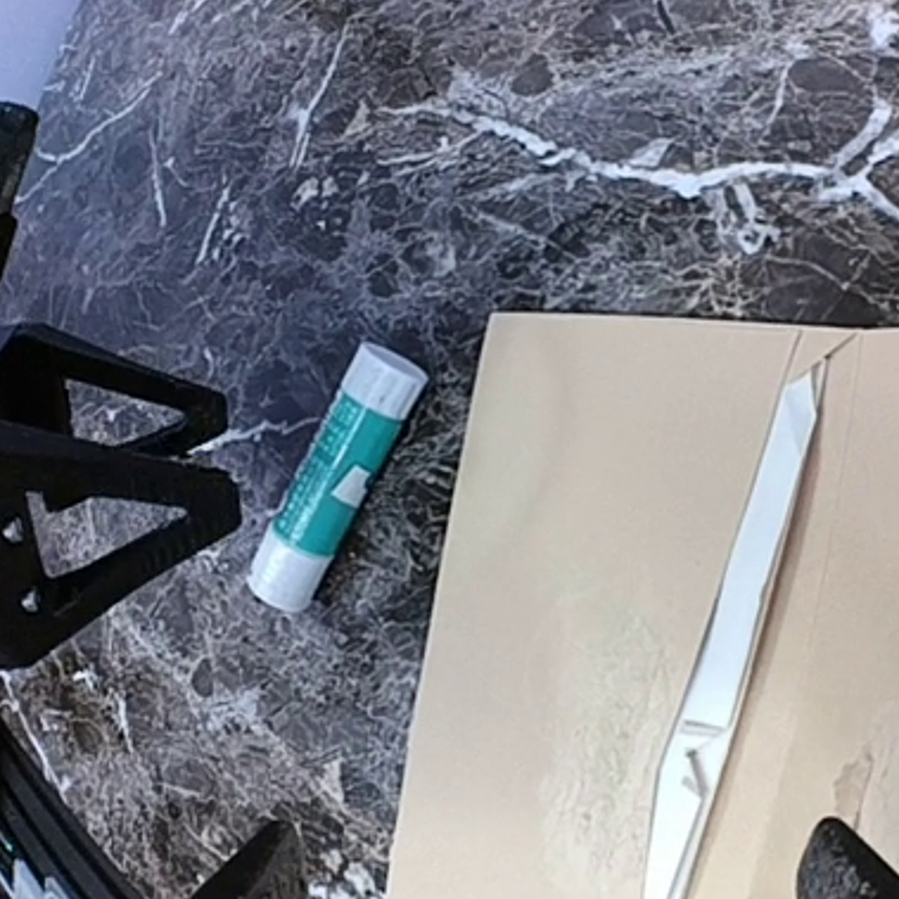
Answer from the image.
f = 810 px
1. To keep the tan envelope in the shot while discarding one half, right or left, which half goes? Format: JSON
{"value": "left"}
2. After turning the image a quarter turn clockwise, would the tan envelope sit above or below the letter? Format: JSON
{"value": "above"}
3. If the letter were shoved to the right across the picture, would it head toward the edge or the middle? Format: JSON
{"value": "the edge"}
